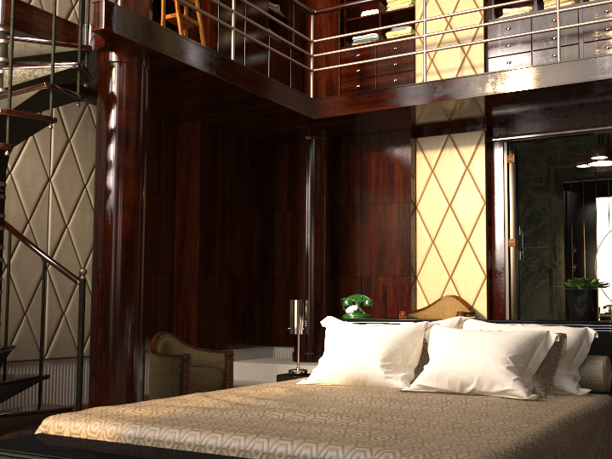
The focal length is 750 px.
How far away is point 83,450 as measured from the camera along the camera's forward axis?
207 centimetres

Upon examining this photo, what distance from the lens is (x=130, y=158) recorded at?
14.5 feet

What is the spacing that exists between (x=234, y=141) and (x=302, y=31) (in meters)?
1.38

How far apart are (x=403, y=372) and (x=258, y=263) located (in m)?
3.64

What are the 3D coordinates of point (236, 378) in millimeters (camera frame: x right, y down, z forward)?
(-566, 1212, 6141)

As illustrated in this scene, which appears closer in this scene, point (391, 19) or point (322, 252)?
point (322, 252)

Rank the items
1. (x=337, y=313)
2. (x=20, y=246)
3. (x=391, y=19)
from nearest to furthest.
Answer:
(x=20, y=246)
(x=337, y=313)
(x=391, y=19)

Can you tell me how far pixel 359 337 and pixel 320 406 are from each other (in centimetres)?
76

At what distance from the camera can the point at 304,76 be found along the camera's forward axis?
7.02 m

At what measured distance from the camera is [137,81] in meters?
4.47

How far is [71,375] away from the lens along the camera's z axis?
5.17 meters

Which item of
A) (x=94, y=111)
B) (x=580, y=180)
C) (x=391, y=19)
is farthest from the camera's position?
(x=580, y=180)

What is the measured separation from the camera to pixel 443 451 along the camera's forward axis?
1.75 m

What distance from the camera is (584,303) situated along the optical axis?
135 inches

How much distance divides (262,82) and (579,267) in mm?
3866

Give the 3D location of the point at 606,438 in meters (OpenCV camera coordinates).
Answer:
(1.12, 0.78, 2.74)

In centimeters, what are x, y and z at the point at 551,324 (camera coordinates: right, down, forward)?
(113, 44, 343)

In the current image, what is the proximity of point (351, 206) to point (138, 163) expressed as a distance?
8.09ft

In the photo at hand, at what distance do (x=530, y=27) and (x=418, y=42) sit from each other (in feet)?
3.08

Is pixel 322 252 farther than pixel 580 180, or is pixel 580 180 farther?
pixel 580 180

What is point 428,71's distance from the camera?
6.31m

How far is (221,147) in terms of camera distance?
6267 mm

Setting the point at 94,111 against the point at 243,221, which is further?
the point at 243,221
